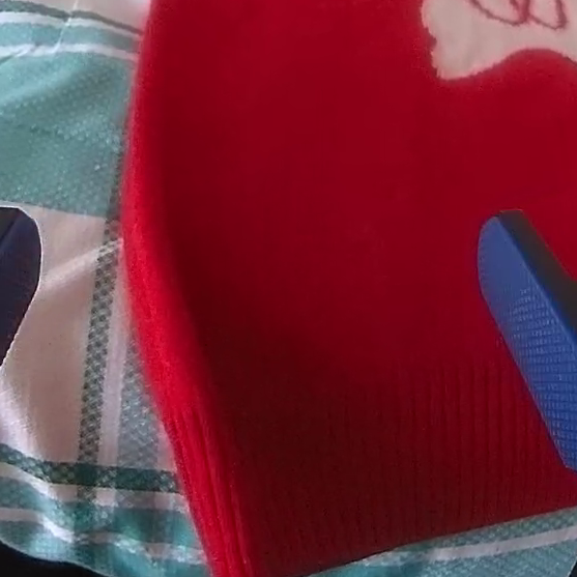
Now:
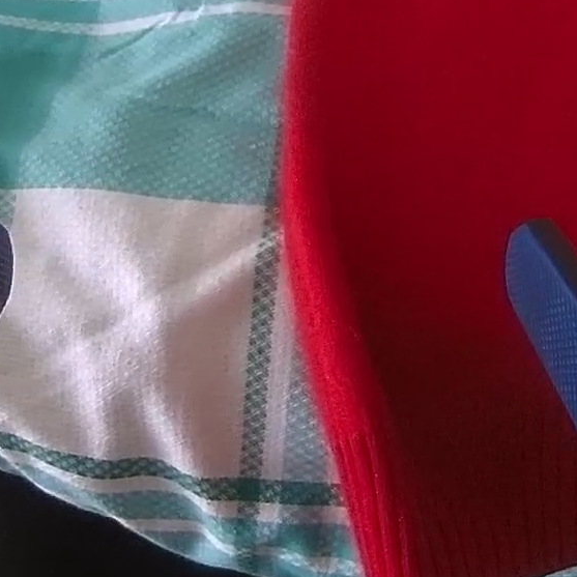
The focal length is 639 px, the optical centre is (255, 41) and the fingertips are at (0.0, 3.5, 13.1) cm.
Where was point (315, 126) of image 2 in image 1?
[156, 154]
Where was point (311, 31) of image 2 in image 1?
[156, 74]
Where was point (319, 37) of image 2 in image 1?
[163, 80]
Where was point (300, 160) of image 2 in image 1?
[142, 180]
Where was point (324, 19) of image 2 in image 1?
[169, 65]
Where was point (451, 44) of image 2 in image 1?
[274, 99]
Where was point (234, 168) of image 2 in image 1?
[80, 183]
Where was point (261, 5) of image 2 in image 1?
[111, 49]
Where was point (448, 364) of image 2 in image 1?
[263, 361]
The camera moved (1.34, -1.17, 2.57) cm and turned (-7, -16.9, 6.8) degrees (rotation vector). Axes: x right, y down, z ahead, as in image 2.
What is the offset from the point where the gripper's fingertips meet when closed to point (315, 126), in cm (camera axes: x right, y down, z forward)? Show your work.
Same point in image 1: (156, 154)
Lens distortion: small
With the camera's turn undone = (156, 154) rotated by (7, 16.9, -6.8) degrees = (355, 74)
Shift in y = 74 − 126 = -52 px
Pixels from centre = 74 − 41 = 33 px
Depth = (focal length × move down − pixels from centre × move ahead) ÷ shift = (639 × (-1.17) − 33 × 2.57) ÷ (-52) = (-747.63 − 84.81) ÷ (-52) = -832.44 ÷ (-52) = 16.0 cm
Right of the camera = (x − centre x) × depth ÷ focal length = (315 − 255) × 16.0 ÷ 639 = 1.5 cm
Down from the camera = (y − centre y) × depth ÷ focal length = (126 − 41) × 16.0 ÷ 639 = 2.1 cm
From the fingertips = (right, down, depth) − fingertips = (1.5, 2.1, 16.0) − (0.0, 3.5, 13.1) = (1.5, -1.4, 2.9) cm
Between the fingers? no
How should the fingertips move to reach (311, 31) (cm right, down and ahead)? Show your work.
Same point in image 1: (156, 74)
Lens distortion: small
With the camera's turn undone = (156, 74) rotated by (7, 16.9, -6.8) degrees = (346, -4)
Shift in x = 346 − 311 = 35 px
Pixels from centre = 346 − 255 = 91 px
Depth = (focal length × move right − pixels from centre × move ahead) ÷ shift = (639 × 1.34 − 91 × 2.57) ÷ 35 = (856.26 − 233.87) ÷ 35 = 622.39 ÷ 35 = 17.8 cm
Right of the camera = (x − centre x) × depth ÷ focal length = (311 − 255) × 17.8 ÷ 639 = 1.6 cm
Down from the camera = (y − centre y) × depth ÷ focal length = (31 − 41) × 17.8 ÷ 639 = -0.3 cm
From the fingertips = (right, down, depth) − fingertips = (1.6, -0.3, 17.8) − (0.0, 3.5, 13.1) = (1.6, -3.8, 4.7) cm
Between the fingers? no
